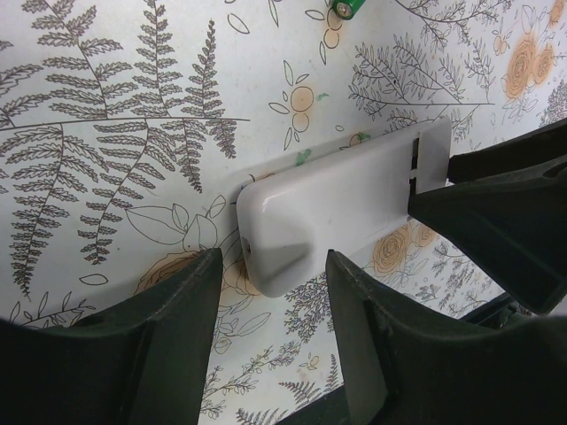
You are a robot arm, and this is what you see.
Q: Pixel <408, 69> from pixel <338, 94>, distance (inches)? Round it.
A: 2 in.
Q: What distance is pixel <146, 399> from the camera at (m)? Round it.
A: 0.07 m.
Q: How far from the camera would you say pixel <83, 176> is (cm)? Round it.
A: 11 cm.
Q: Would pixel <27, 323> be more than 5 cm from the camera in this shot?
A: Yes.
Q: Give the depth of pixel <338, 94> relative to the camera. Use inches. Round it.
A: 6 in.
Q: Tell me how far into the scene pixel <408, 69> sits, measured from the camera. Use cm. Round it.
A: 19 cm.
